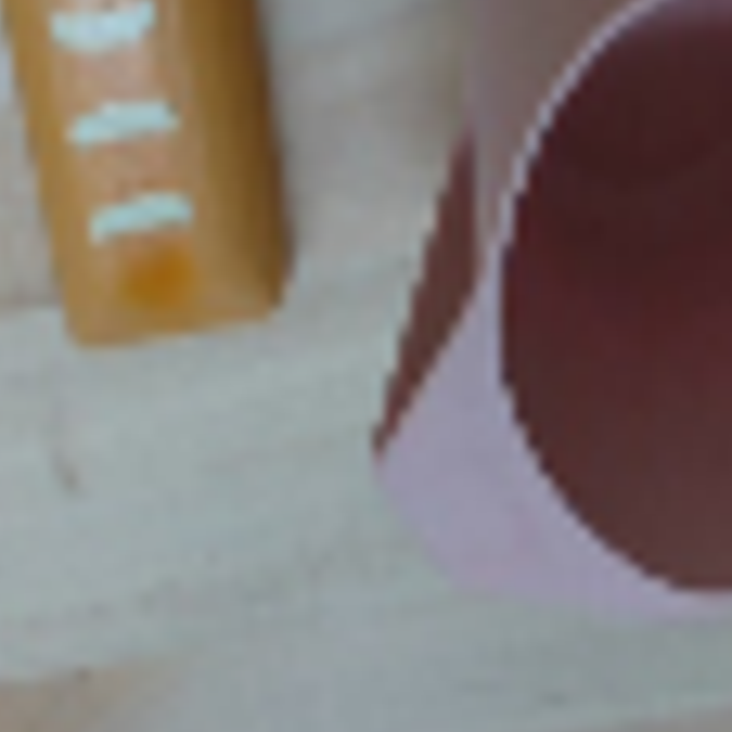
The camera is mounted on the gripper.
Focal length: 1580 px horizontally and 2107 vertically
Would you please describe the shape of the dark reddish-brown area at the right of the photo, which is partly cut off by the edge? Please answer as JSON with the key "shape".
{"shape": "oval"}
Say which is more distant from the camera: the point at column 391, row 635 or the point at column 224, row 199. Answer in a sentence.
Of the point at column 391, row 635 and the point at column 224, row 199, the more distant from the viewpoint is the point at column 391, row 635.
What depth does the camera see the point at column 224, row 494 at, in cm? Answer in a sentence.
Relative to the camera, the point at column 224, row 494 sits at a depth of 37.7 centimetres.
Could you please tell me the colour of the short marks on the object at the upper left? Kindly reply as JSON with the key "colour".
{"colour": "pale blue"}
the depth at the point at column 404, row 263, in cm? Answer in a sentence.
As far as I can tell, the point at column 404, row 263 is 35.5 centimetres from the camera.
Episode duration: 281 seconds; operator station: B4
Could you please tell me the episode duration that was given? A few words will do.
281 seconds
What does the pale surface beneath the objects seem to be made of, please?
It seems to be made of wood, with a pale, whitish finish.
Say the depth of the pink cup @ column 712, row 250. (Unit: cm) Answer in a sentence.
Relative to the camera, the pink cup @ column 712, row 250 sits at a depth of 31.8 centimetres.
